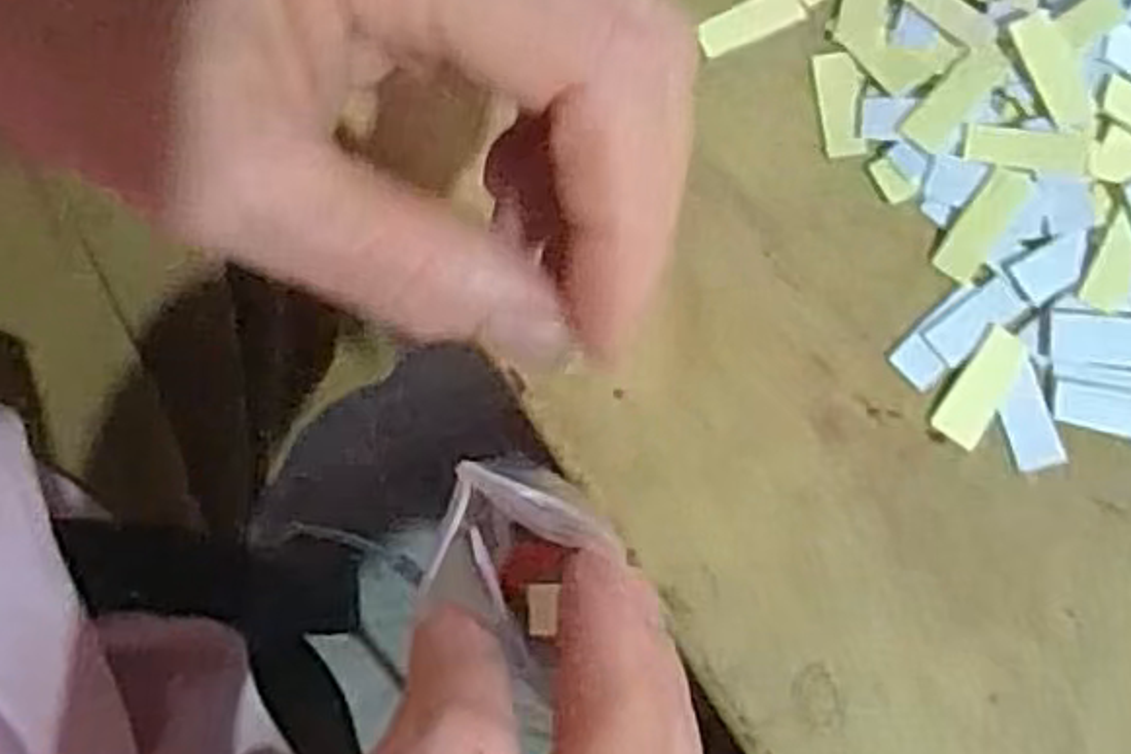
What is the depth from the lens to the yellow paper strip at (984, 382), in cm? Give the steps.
Edge pixels: (1011, 331), (945, 442)
Physical span across the view ≈ 2.9 cm
Span in the image = √((1011 − 945)² + (442 − 331)²) = 129 px
Focal length ≈ 1190 px
Distance from the camera = focal length × physical span / span in the image = 1190 × 2.9 / 129 = 26.8 cm
